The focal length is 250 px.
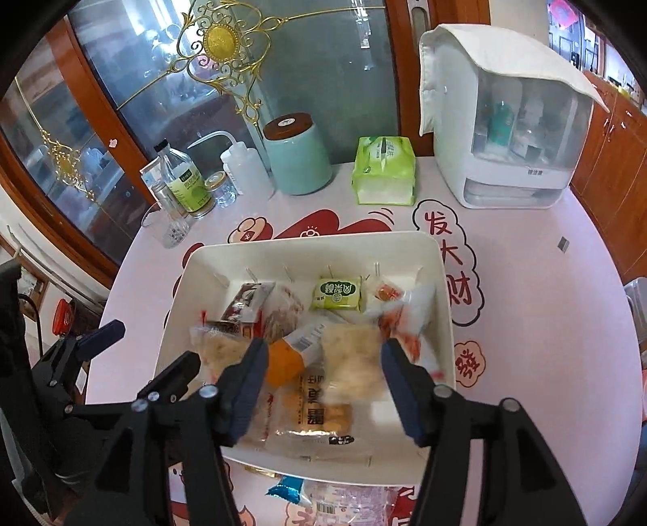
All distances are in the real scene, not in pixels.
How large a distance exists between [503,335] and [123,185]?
72.01 inches

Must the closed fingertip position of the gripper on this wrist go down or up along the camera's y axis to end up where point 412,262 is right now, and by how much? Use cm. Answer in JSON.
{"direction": "up", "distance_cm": 5.6}

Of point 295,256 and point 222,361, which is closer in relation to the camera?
point 222,361

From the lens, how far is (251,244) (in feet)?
0.95

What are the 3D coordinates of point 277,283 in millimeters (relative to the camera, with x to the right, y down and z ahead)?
(-68, 6, 356)

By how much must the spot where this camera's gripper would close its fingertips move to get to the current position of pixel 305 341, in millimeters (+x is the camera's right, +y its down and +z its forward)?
(-21, 29, 125)

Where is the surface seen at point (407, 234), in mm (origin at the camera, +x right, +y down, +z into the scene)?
(89, -47, 250)

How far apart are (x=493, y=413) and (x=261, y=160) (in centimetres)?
47.3

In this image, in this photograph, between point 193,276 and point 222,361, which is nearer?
point 222,361

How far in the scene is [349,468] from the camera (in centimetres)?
17.8

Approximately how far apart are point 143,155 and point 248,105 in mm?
303

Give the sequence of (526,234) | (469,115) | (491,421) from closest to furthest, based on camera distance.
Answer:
1. (491,421)
2. (469,115)
3. (526,234)

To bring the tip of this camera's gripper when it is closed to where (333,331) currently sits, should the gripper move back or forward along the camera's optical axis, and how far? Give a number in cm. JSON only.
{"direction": "forward", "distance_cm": 12.0}

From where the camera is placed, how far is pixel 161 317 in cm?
37.9

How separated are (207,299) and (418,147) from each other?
1.621ft

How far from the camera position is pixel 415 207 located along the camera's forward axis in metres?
0.38

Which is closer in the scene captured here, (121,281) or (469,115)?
(469,115)

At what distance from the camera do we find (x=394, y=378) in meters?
0.10

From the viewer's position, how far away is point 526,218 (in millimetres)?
322

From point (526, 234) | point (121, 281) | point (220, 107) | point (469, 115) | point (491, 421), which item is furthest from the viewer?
point (121, 281)

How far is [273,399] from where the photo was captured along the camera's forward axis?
0.869 feet

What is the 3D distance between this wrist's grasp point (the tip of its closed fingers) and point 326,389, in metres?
0.12

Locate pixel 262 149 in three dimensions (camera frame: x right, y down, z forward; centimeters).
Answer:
(-12.9, -27.0, 45.3)

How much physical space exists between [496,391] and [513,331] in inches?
3.24

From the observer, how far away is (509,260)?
0.29 m

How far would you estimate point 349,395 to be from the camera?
22.4 centimetres

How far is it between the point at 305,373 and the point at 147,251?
1.686 feet
